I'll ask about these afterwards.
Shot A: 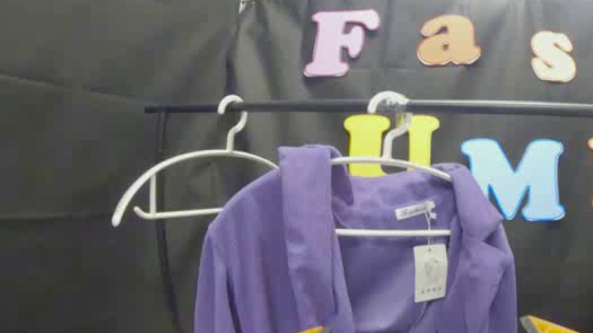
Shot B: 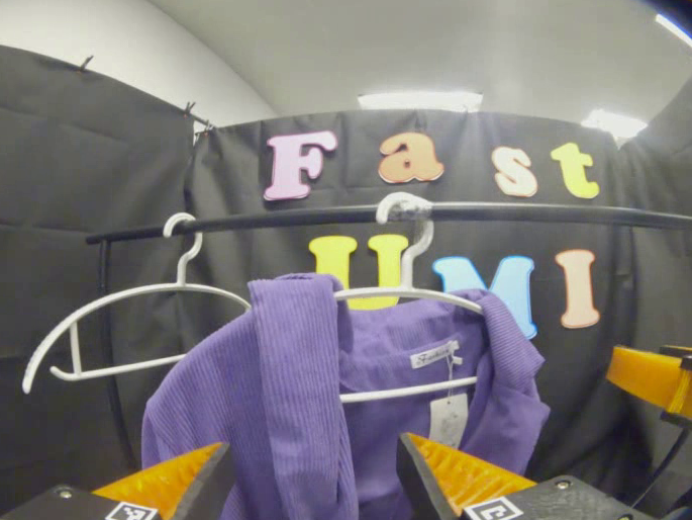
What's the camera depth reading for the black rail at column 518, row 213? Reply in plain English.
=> 27.0 cm from the camera.
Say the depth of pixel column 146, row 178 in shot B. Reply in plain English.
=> About 105.2 cm from the camera.
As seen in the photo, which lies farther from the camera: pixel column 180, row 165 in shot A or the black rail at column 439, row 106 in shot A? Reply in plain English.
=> Pixel column 180, row 165 in shot A is the more distant one.
